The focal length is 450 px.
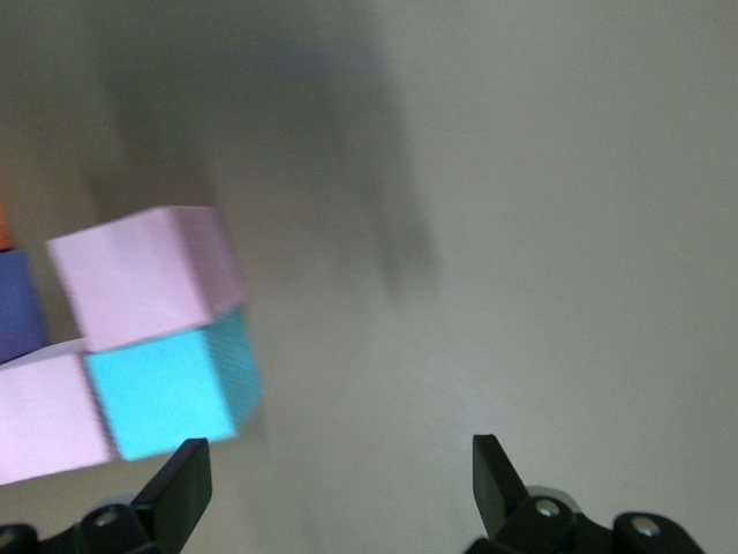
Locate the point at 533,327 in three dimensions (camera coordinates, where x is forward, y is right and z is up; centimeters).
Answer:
(27.5, 10.0, -3.0)

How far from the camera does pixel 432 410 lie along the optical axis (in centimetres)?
28.5

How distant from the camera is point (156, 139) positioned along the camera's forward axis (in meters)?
0.265

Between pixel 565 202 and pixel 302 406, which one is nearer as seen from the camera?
pixel 565 202

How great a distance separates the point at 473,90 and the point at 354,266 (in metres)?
0.123

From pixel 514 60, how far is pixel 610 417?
226 mm

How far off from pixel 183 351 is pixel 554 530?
0.173 metres

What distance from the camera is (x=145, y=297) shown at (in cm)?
19.9

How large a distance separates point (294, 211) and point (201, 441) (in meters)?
0.157

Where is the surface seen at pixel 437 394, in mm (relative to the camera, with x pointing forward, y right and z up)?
(283, 42, -73)

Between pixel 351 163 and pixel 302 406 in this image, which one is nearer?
pixel 351 163

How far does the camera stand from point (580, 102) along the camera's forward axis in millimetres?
256

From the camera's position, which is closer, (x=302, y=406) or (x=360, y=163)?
(x=360, y=163)

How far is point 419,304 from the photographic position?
27.5cm

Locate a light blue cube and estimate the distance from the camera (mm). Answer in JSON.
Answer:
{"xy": [167, 398], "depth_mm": 214}

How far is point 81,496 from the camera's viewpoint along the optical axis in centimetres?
29.8

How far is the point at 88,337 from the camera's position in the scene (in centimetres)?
20.5

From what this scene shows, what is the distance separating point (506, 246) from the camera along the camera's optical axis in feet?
0.882
